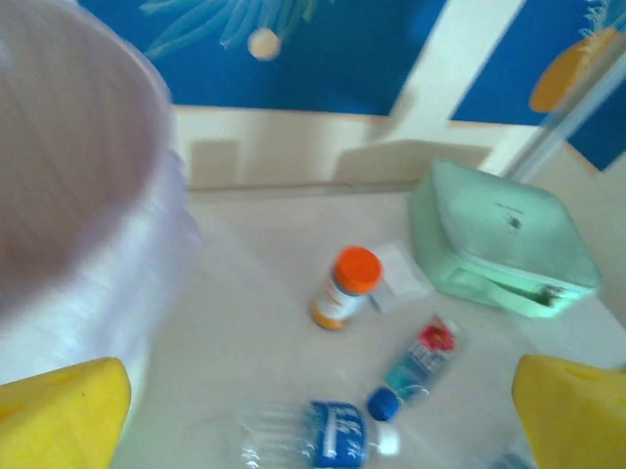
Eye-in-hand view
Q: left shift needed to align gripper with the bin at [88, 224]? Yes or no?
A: Yes.
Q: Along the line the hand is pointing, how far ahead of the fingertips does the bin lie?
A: 23.0 cm.
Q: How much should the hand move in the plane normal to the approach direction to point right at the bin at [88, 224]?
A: 19.8 cm to the left and 6.3 cm down.
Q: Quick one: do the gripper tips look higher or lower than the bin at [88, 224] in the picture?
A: Lower.
